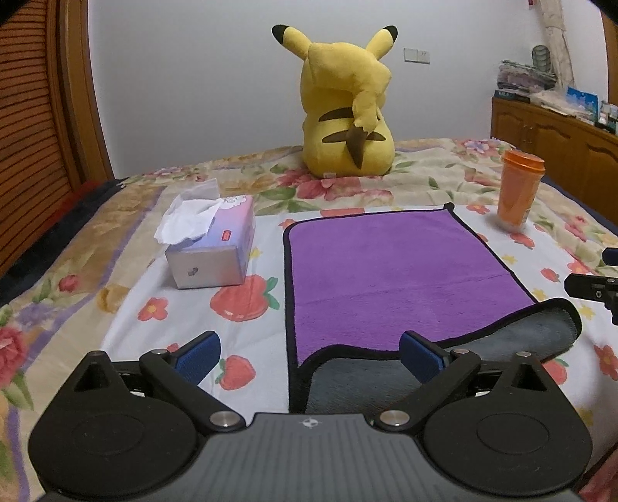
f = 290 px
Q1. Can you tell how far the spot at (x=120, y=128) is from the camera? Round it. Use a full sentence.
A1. The photo places the spot at (x=120, y=128) at a depth of 135 centimetres.

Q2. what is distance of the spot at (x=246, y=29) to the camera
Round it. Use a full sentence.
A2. The spot at (x=246, y=29) lies at roughly 115 centimetres from the camera.

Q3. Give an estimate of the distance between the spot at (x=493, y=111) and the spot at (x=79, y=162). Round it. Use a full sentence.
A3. distance from the spot at (x=493, y=111) to the spot at (x=79, y=162) is roughly 227 centimetres

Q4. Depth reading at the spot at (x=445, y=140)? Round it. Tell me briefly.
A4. The camera depth at the spot at (x=445, y=140) is 93 centimetres.

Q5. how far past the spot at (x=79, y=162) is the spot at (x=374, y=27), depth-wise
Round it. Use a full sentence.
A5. The range offset of the spot at (x=374, y=27) beyond the spot at (x=79, y=162) is 60 centimetres.

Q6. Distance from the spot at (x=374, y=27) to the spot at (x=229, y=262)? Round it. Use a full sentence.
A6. The real-world distance between the spot at (x=229, y=262) and the spot at (x=374, y=27) is approximately 169 centimetres.

